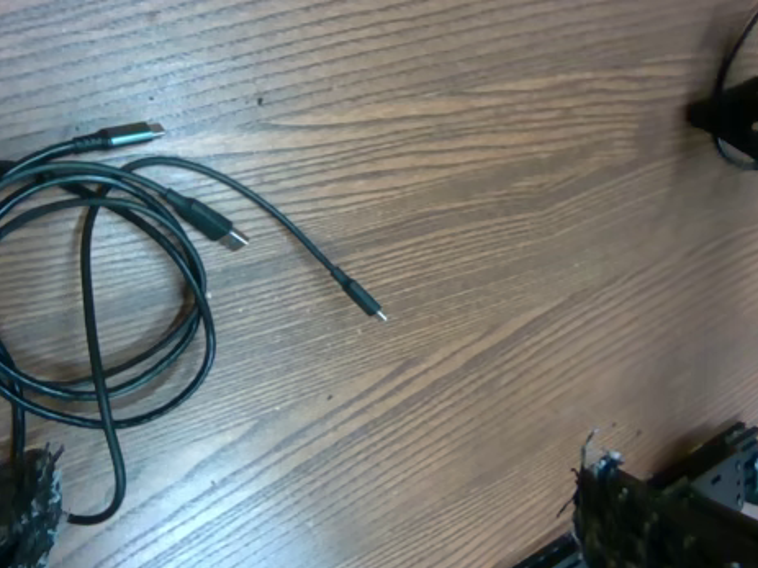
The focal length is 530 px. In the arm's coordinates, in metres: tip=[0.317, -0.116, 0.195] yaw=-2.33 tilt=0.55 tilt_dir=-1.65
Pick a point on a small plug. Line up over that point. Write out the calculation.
Small plug: at (210, 221)
Going straight down, the gripper lands at: (155, 315)
Error right in the picture: about 0.027 m
Error up in the picture: about 0.048 m
Picture right, in the arm's axes = (cos(yaw), sin(yaw)) = (cos(-2.33), sin(-2.33)) = (-0.688, -0.725)
Picture up, in the arm's axes = (-sin(yaw), cos(yaw)) = (0.725, -0.688)
Move = error right * picture right + error up * picture up = 0.027 * (-0.688, -0.725) + 0.048 * (0.725, -0.688) = (0.016, -0.053) m
Goal = tip + move = (0.317, -0.116) + (0.016, -0.053) = (0.333, -0.169) m
Distance to move = sqrt(0.016^2 + (-0.053)^2) = 0.055 m
Already lined up (within 0.02 m)? 0.055 >= 0.02, so no
